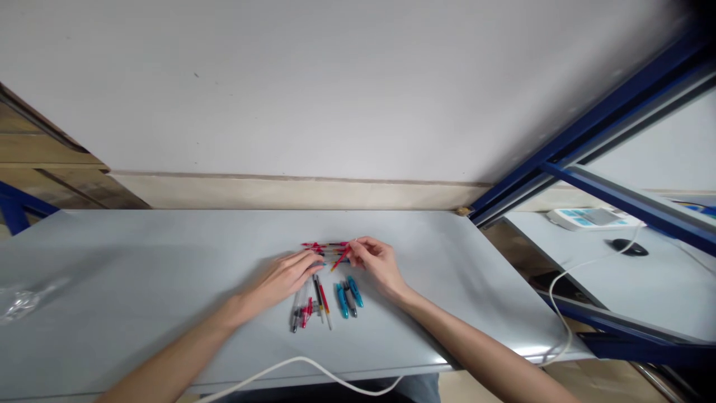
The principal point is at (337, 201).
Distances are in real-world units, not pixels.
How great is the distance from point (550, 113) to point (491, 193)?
231 millimetres

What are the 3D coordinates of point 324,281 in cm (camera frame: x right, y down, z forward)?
(-2.5, 20.6, 34.3)

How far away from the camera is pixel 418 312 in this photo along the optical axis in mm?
269

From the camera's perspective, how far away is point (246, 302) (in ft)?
0.880

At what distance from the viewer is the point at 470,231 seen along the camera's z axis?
1.590 feet

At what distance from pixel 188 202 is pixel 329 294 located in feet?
1.559

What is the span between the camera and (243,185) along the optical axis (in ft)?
1.411

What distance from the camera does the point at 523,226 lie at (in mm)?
530

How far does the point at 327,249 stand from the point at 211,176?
1.155ft

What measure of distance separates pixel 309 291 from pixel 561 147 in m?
0.598

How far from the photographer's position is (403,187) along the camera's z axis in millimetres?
461

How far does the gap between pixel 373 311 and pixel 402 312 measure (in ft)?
0.154

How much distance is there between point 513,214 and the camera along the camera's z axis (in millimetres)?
529

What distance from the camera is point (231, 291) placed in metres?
0.298

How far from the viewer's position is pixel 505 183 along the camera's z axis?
439 millimetres

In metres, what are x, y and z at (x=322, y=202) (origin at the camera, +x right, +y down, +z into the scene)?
(-0.041, 0.007, 0.481)

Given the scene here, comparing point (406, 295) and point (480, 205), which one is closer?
point (406, 295)

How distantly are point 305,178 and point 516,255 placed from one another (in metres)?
1.328

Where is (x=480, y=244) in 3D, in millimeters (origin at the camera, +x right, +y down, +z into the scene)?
(367, 149, 456)
